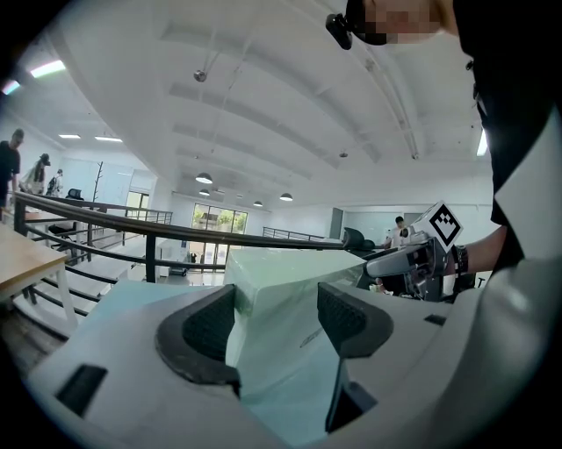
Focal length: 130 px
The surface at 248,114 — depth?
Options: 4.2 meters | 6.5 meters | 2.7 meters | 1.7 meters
2.7 meters
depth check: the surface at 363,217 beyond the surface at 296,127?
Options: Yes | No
Yes
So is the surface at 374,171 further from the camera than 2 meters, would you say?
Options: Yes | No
Yes
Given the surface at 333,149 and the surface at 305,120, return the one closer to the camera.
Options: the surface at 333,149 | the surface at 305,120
the surface at 305,120
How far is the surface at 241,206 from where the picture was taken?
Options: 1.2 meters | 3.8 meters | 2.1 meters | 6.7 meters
6.7 meters
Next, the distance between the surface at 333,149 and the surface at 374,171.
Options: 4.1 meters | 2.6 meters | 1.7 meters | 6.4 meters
1.7 meters
